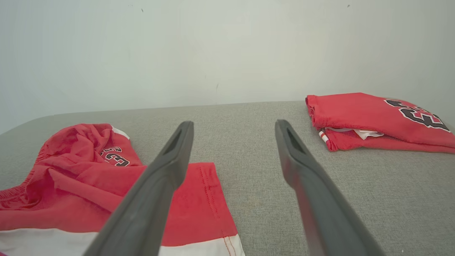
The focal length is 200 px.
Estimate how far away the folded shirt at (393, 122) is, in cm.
32.6
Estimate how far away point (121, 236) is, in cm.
5.5
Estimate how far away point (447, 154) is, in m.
0.28
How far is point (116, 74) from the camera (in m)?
0.68
